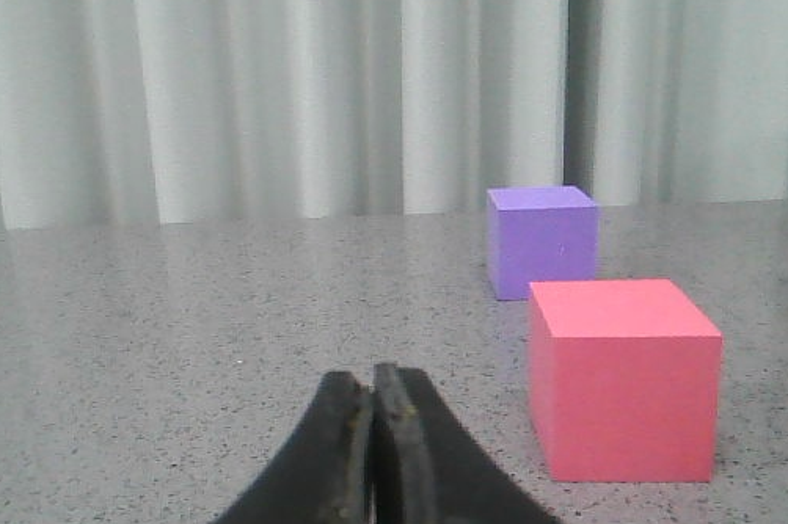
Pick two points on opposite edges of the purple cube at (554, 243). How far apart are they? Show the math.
Physical size ≈ 6.5 cm
Endpoints: (488, 243), (595, 243)
Size in the image = 595 - 488 = 107 px
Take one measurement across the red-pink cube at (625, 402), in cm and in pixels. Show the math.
Physical size ≈ 8.2 cm
Endpoints: (625, 280), (625, 480)
Size in the image = 480 - 280 = 200 px
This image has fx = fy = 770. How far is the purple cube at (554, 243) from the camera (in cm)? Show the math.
Depth = focal length × physical size / size in the image = 770 × 6.5 / 107 = 46.8 cm
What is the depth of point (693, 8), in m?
0.70
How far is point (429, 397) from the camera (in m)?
0.11
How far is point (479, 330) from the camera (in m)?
0.44
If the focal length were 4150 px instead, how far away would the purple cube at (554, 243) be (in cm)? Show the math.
Depth = focal length × physical size / size in the image = 4150 × 6.5 / 107 = 252.1 cm
